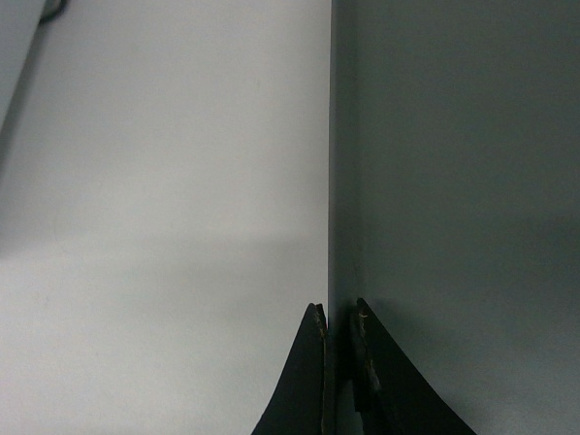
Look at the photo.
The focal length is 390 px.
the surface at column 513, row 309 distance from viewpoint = 104 millimetres.
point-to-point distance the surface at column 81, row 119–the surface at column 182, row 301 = 138 millimetres.
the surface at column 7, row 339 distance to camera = 191 millimetres.
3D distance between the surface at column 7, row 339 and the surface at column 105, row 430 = 73 millimetres.
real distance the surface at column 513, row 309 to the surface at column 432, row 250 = 26 millimetres.
